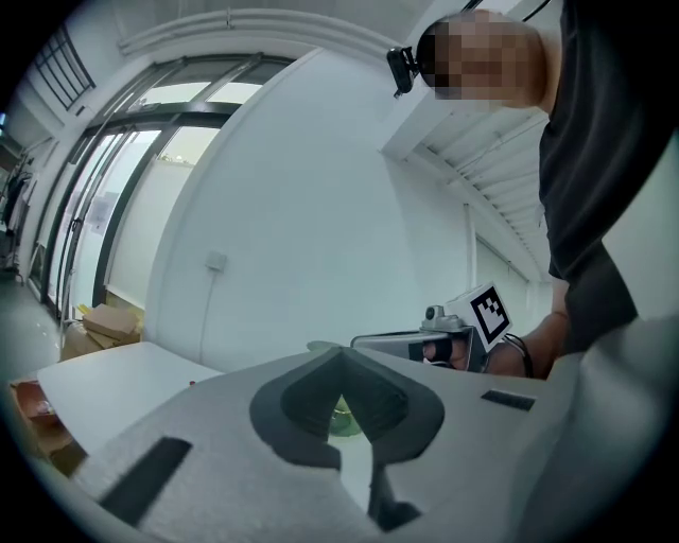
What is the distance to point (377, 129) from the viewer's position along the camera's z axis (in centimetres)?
117.5

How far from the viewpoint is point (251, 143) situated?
0.82 metres

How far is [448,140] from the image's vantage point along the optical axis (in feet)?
3.43

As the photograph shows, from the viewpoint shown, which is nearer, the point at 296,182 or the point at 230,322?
the point at 230,322

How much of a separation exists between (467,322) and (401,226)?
1058mm

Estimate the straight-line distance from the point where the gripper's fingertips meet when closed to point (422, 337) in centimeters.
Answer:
9.0

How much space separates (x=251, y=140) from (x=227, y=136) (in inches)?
7.29

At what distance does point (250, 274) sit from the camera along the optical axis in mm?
758

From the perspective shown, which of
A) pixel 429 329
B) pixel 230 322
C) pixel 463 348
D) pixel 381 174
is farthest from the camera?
pixel 381 174

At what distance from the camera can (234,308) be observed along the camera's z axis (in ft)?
2.33

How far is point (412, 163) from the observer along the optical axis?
4.000 feet

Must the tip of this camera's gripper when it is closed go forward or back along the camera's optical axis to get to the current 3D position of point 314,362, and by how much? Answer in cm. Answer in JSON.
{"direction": "back", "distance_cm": 2.9}

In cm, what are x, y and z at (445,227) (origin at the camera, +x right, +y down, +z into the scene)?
(95.5, -36.8, 127.7)

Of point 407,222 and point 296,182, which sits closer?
point 296,182

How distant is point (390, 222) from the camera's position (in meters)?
1.07

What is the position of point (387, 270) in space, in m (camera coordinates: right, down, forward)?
(0.311, 0.020, 1.011)

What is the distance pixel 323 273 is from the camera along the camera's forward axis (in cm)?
87.6

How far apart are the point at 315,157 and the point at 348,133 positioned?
1.420 feet

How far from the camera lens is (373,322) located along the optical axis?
93.7 cm

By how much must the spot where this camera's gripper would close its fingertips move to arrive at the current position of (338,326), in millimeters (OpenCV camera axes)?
(-12, 274, 757)

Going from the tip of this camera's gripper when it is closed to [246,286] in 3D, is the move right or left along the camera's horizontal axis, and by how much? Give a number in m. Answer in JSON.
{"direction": "left", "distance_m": 0.480}

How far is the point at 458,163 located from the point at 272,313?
2.06 m

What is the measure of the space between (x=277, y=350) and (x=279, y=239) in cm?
59.1

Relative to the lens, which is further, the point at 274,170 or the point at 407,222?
the point at 407,222

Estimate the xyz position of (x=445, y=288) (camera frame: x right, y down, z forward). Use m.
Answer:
(0.874, 0.175, 1.183)

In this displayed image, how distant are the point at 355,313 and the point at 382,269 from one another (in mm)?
322

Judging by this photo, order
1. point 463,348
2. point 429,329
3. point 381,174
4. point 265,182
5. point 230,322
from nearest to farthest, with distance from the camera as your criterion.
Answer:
point 463,348
point 429,329
point 230,322
point 265,182
point 381,174
